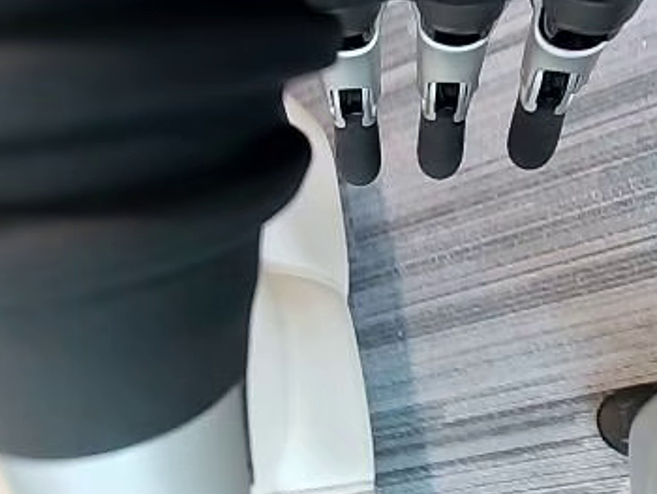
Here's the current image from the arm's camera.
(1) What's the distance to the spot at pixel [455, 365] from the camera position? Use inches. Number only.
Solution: 24.0
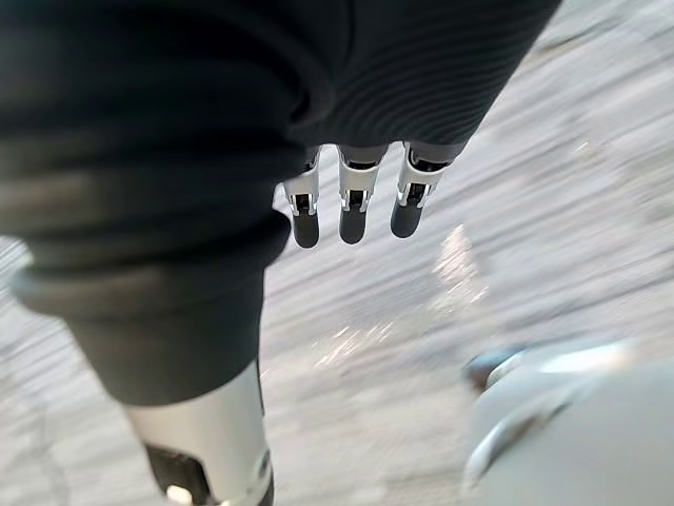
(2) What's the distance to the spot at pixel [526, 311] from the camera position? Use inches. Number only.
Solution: 19.4
